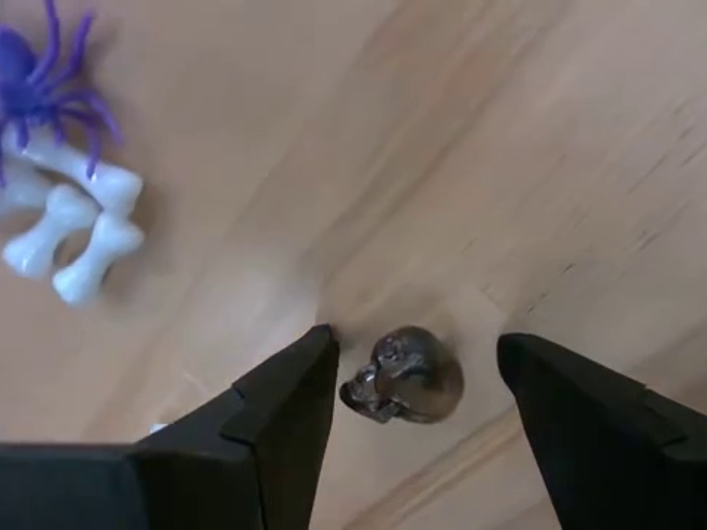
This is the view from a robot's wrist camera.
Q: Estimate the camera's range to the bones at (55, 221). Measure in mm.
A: 94
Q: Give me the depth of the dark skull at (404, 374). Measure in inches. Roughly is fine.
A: 4
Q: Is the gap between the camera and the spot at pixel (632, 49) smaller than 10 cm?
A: yes
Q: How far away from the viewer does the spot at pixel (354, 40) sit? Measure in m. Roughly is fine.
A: 0.07
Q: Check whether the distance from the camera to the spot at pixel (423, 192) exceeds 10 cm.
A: no
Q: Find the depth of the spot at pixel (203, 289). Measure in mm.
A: 101
